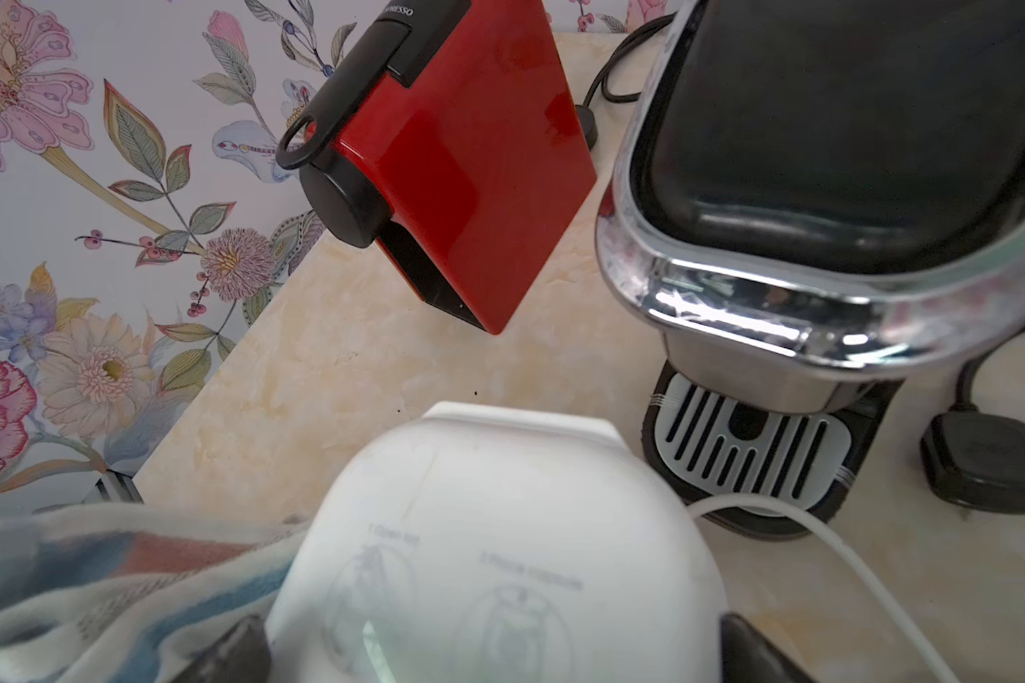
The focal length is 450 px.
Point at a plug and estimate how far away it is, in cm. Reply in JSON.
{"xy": [986, 463], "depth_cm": 22.2}
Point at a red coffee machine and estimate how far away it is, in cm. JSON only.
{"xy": [444, 161], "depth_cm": 30.6}
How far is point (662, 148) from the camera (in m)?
0.125
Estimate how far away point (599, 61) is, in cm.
51.8
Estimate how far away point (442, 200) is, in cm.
31.6
